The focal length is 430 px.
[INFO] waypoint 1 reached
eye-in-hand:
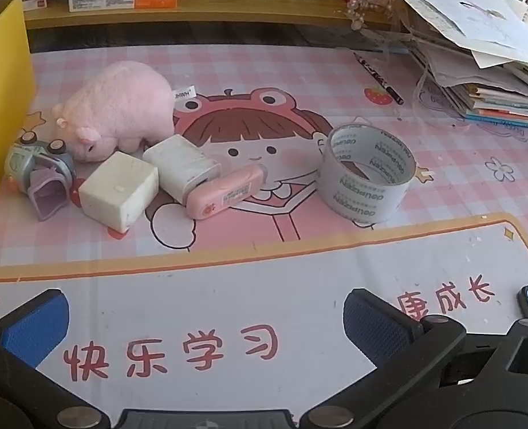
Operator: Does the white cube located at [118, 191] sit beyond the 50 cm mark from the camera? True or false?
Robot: false
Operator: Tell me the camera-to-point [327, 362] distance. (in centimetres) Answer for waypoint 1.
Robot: 26.9 cm
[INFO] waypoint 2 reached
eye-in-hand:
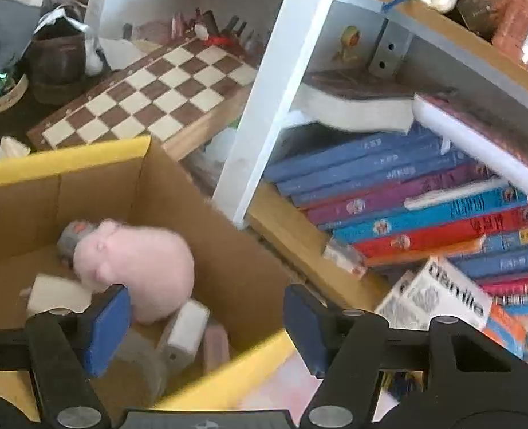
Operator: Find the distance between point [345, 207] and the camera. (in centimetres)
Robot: 49.6 cm
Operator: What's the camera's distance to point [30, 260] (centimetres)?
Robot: 37.2 cm
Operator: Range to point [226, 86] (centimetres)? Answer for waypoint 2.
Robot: 49.4 cm
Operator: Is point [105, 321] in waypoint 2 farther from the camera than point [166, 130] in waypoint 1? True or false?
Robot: false
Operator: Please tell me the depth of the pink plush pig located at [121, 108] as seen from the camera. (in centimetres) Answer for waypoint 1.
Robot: 31.9 cm
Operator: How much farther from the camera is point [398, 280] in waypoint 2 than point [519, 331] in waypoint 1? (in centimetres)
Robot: 35.7 cm
